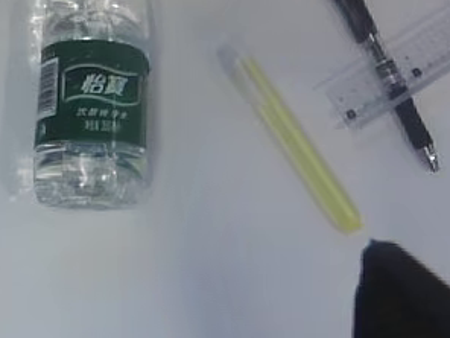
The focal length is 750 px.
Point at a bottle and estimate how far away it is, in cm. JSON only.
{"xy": [95, 34], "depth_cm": 39.5}
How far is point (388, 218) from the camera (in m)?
0.443
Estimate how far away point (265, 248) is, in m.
0.432
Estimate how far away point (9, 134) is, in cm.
43.4
